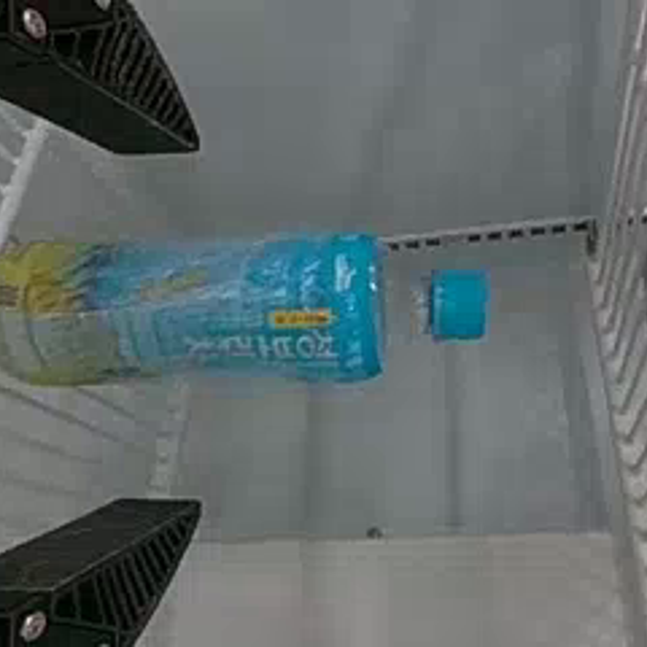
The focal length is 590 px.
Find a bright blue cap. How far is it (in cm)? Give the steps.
Position in the image: (456, 295)
Edges: (459, 270), (459, 338)
Apparent size = 338 - 270 = 68 px
Real size: about 2.8 cm
Distance = focal length * real size / apparent size = 590 * 2.8 / 68 = 24.3 cm
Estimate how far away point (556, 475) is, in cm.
35.3
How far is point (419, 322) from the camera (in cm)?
40.5
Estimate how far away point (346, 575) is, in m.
0.335
